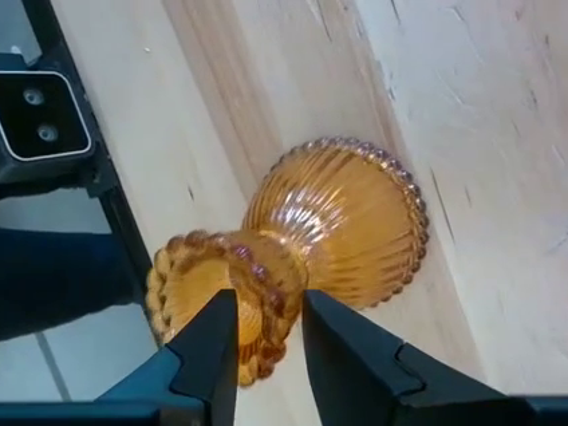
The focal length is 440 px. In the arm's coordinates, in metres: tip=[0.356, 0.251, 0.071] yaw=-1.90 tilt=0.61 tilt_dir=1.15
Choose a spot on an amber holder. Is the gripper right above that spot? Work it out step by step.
Amber holder: pixel (314, 248)
Going straight down, the gripper lands at: (280, 314)
Error right in the picture ≈ -0.007 m (measured parallel to the ground, though from here the point appears right of the landing spot)
Error up in the picture ≈ 0.007 m
Picture right, in the arm's axes = (cos(yaw), sin(yaw)) = (cos(-1.90), sin(-1.90)) = (-0.323, -0.946)
Picture up, in the arm's axes = (-sin(yaw), cos(yaw)) = (0.946, -0.323)
Move = error right × picture right + error up × picture up = -0.007 × (-0.323, -0.946) + 0.007 × (0.946, -0.323) = (0.009, 0.004) m
New position = tip + move = (0.356, 0.251) + (0.009, 0.004) = (0.365, 0.255) m
Length of the move = √(0.009² + 0.004²) = 0.010 m
Lined up (within 0.02 m)? 0.010 < 0.02, so yes
